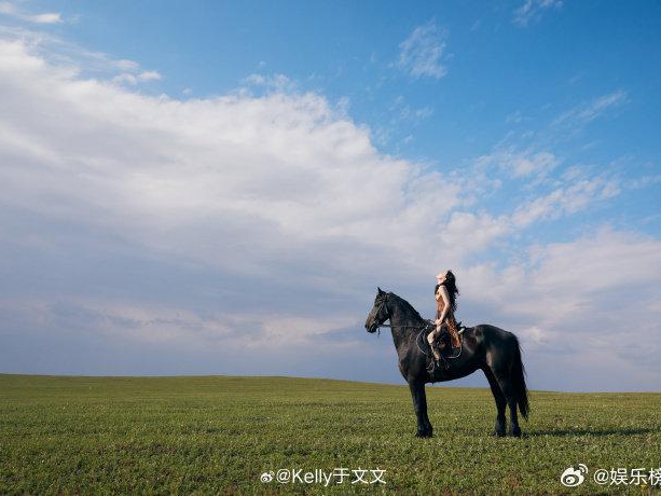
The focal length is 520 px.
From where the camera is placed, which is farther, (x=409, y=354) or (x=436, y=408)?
(x=436, y=408)

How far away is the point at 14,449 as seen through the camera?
13936mm

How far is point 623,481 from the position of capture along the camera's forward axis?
31.8ft

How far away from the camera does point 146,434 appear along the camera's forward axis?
54.0ft

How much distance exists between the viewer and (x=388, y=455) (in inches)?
471

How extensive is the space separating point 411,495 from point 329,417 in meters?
12.0

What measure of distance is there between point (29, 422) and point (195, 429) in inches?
322

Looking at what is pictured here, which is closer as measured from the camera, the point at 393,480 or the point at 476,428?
the point at 393,480

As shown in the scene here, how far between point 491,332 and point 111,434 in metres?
12.1

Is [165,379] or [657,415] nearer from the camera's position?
[657,415]

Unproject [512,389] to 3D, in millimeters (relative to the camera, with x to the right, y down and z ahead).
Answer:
(4932, 3855, 14266)

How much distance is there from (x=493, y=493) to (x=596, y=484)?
6.54ft

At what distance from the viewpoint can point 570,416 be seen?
19741 mm

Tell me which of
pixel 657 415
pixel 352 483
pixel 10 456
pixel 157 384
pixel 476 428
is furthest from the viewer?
pixel 157 384

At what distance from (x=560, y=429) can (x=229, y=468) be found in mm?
10415

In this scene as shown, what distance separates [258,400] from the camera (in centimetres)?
3493

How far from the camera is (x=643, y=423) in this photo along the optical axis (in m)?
17.4

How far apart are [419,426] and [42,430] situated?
12910 mm

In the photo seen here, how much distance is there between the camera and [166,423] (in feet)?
64.4

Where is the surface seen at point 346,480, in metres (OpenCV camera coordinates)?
(0.31, 4.55, 10.24)

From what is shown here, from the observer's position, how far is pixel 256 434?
1612cm

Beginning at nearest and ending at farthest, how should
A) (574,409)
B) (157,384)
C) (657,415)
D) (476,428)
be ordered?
(476,428) < (657,415) < (574,409) < (157,384)

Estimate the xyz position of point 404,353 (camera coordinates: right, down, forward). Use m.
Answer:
(2.18, 3.10, 15.42)
